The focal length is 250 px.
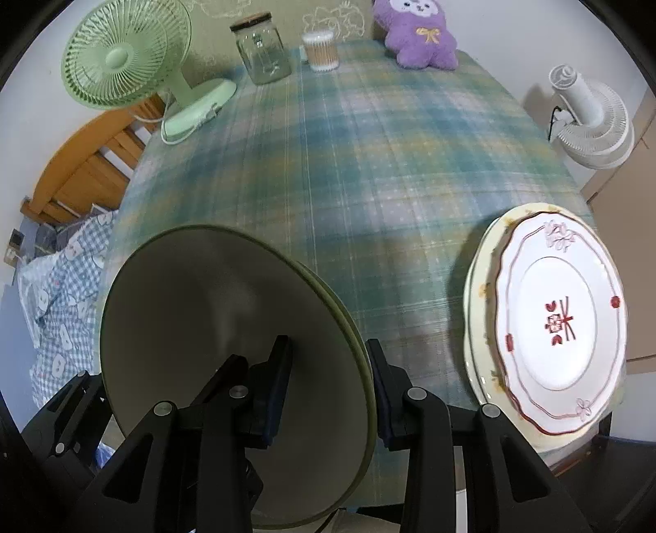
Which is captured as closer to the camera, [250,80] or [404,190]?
[404,190]

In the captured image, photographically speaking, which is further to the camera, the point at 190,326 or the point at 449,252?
the point at 449,252

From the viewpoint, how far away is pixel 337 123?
277 millimetres

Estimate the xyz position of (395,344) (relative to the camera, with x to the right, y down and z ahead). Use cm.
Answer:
(5.4, 5.0, 19.0)

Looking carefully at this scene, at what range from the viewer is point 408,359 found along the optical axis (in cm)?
18.5

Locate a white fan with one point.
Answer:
(590, 119)

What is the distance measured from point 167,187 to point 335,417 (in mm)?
368

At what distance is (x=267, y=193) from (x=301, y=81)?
0.257m

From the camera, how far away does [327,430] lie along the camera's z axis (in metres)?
0.093

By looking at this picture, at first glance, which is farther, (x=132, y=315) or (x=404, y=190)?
(x=404, y=190)

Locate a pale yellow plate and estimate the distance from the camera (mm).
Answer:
(478, 287), 151 mm

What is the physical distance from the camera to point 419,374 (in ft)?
0.588

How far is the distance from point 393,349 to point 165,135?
512 mm

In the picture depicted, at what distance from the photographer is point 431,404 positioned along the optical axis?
0.067 metres

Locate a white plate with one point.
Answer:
(562, 311)

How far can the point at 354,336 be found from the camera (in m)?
0.071

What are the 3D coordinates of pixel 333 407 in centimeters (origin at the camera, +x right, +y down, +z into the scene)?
(0.3, 5.1, 9.2)

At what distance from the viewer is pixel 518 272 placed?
5.70 inches

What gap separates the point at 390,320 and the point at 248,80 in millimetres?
506

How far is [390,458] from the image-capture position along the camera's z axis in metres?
0.161
